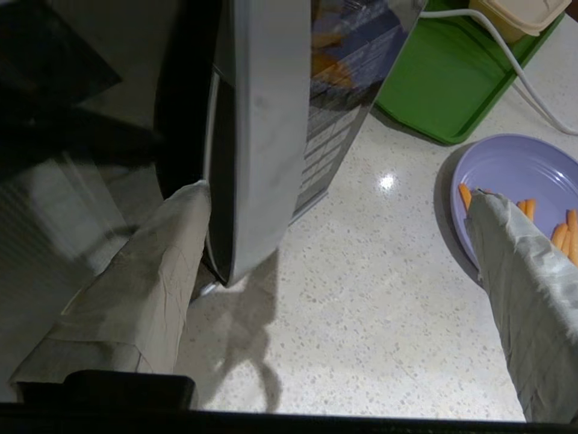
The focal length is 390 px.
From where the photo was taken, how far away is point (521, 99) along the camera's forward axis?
46.2cm

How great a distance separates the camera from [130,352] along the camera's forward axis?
0.070m

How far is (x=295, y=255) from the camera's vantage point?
0.324 m

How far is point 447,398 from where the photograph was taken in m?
0.296

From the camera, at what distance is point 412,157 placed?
1.259 feet

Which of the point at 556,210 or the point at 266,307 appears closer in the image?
the point at 266,307

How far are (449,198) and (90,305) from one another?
0.355m

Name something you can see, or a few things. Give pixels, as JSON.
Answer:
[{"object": "curved silver handle", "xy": [257, 151]}]

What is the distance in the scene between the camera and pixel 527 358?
84mm

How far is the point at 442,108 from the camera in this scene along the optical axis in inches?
16.63

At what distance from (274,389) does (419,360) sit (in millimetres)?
118

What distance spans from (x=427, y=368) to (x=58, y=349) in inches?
11.56

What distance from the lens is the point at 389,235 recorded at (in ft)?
1.133

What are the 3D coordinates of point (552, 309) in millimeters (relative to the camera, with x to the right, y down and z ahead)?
(55, 19, 78)

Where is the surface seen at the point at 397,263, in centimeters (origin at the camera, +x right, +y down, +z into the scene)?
(9.5, 4.1, 33.5)

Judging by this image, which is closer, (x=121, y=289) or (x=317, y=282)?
(x=121, y=289)

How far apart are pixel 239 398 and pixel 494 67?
47.0cm

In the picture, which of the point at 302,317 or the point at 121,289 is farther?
the point at 302,317
